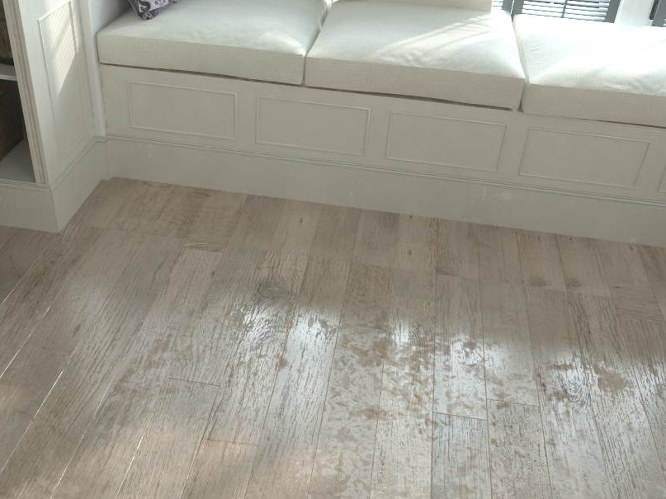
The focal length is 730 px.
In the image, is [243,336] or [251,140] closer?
[243,336]

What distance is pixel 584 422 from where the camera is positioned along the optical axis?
210 centimetres

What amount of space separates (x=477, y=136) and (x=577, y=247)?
0.58 meters

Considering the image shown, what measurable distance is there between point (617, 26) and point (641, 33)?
0.10 metres

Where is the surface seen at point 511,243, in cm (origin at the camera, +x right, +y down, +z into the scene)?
(68, -2, 280)

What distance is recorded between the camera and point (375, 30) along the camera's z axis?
2744 mm

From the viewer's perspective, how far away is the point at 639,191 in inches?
108

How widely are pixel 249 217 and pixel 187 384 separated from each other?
35.0 inches

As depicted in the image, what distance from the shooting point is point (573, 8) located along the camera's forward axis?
10.2ft

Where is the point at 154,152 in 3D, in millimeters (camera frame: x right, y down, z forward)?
(-714, -387, 2902)

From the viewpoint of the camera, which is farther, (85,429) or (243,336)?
(243,336)

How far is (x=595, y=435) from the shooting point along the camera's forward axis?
6.77ft

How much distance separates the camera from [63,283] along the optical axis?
95.4 inches

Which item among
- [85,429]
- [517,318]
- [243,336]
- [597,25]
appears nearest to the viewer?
[85,429]

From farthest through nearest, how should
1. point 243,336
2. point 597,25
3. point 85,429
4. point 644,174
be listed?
point 597,25, point 644,174, point 243,336, point 85,429

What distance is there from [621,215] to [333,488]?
1.61m

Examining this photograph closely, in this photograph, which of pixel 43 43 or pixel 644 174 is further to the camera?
pixel 644 174

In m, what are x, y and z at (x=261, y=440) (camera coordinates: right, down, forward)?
(-0.19, 0.51, 1.96)

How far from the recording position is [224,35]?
2.64 meters

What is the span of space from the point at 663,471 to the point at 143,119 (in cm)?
213

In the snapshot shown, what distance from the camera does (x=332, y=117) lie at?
2.72m

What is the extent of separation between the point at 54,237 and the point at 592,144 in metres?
1.97

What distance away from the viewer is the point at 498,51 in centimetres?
265
